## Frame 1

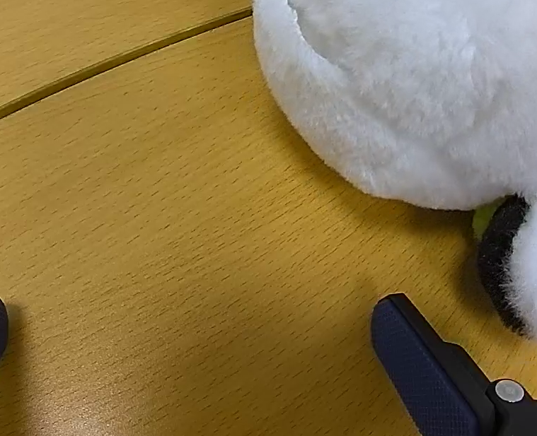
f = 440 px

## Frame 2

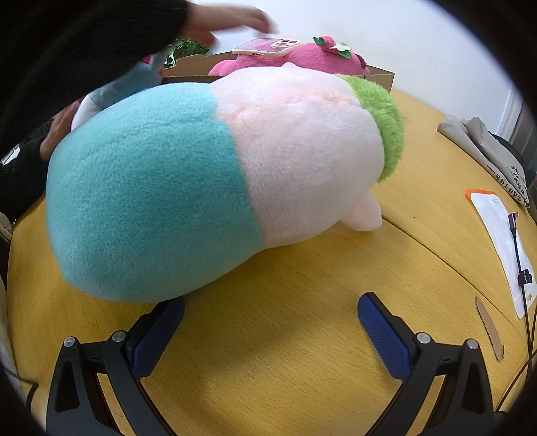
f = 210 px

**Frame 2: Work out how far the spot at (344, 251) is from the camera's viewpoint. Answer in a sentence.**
The camera sees the spot at (344, 251) at a depth of 14 cm.

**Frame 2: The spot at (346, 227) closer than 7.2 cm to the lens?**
no

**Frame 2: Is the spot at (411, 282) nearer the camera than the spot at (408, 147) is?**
yes

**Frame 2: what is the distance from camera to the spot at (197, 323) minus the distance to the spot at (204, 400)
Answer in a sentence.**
The additional distance from the camera to the spot at (197, 323), beyond the spot at (204, 400), is 3 cm.

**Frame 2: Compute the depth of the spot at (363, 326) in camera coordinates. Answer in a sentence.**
From the lens, the spot at (363, 326) is about 10 cm away.

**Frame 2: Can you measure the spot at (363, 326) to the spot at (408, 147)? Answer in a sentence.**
Measured point to point, the spot at (363, 326) and the spot at (408, 147) are 27 cm apart.

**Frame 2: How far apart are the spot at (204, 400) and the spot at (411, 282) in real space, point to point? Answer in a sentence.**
The real-world distance between the spot at (204, 400) and the spot at (411, 282) is approximately 15 cm.

